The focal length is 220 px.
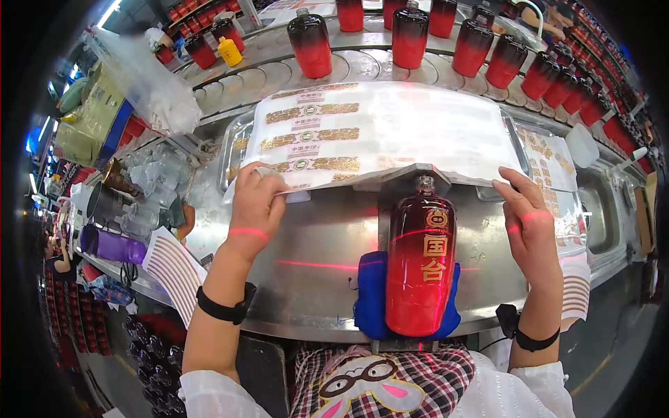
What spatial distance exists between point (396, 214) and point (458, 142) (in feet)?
0.669

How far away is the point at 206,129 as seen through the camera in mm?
493

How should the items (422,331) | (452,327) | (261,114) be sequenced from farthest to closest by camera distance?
(261,114), (452,327), (422,331)

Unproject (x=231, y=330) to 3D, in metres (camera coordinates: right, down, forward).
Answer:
(-0.163, 0.159, 0.247)

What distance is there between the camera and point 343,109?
1.223 feet

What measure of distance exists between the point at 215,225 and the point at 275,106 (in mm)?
284

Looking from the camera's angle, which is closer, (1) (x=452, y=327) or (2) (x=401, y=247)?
(2) (x=401, y=247)

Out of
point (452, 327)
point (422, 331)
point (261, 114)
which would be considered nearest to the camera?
point (422, 331)

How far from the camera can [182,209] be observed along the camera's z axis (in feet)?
1.352

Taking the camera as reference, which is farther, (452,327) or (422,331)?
(452,327)

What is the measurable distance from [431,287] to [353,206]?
0.783 feet

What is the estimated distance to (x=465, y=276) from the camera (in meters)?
0.324

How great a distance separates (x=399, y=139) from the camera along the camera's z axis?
33.4cm

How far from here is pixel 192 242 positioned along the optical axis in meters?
0.399

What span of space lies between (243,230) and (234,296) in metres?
0.092

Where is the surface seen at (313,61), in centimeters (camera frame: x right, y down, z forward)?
(-7.5, -37.0, 39.8)

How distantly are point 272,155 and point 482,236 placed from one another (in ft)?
1.357

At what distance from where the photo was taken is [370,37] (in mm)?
470

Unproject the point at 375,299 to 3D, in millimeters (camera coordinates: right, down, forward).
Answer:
(43, 112, 287)

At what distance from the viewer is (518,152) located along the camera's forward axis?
31.6 cm

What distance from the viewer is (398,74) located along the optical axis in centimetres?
43.1

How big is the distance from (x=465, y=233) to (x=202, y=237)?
536 mm
